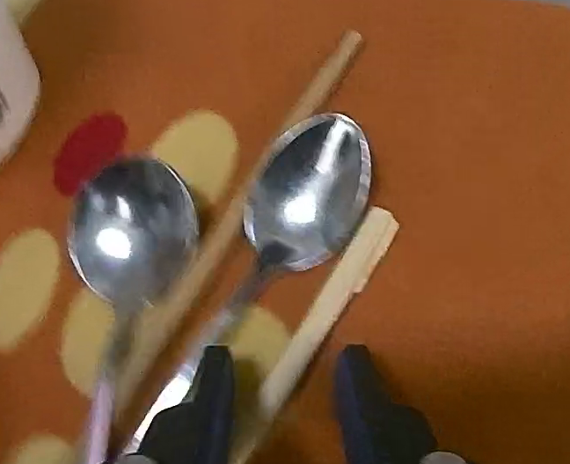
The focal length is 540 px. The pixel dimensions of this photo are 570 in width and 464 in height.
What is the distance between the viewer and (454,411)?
0.386 feet

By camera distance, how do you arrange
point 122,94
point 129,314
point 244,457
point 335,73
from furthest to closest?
point 122,94, point 335,73, point 129,314, point 244,457

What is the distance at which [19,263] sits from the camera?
0.164m

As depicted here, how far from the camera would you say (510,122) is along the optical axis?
0.501 feet

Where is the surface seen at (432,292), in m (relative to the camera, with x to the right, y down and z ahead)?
(0.037, 0.015, 0.133)

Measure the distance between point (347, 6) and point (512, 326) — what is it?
13.1cm

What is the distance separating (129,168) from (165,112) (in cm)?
4.7

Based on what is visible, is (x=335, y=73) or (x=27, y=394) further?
(x=335, y=73)

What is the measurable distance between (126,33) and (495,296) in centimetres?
17.7

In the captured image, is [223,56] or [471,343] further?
[223,56]

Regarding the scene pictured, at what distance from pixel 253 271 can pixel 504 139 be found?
8.3cm

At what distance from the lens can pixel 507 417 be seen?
11.4 cm

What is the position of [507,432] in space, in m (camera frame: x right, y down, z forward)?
(0.052, 0.047, 0.112)

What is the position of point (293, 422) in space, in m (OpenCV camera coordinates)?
(0.002, 0.045, 0.124)

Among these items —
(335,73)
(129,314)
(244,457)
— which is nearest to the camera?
(244,457)

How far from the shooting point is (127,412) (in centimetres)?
13.0

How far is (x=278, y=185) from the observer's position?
0.461 ft

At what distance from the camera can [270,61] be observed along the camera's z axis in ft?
0.605

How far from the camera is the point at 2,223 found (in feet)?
0.574

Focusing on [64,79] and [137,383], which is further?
[64,79]

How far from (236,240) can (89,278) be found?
0.042m

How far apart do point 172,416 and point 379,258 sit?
0.070 m

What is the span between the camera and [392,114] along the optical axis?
163 mm
